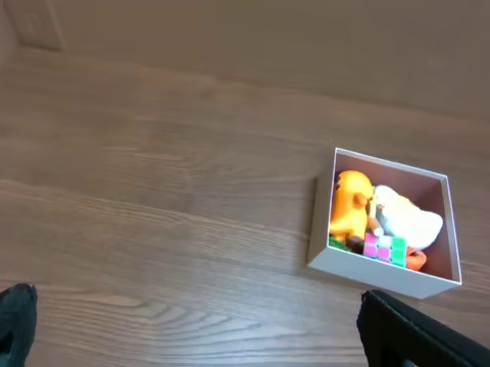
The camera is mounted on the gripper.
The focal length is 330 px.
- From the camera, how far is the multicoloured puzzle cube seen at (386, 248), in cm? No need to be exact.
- Roughly 51 cm from the viewpoint.
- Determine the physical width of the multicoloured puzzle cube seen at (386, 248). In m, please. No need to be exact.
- Around 0.04 m across.
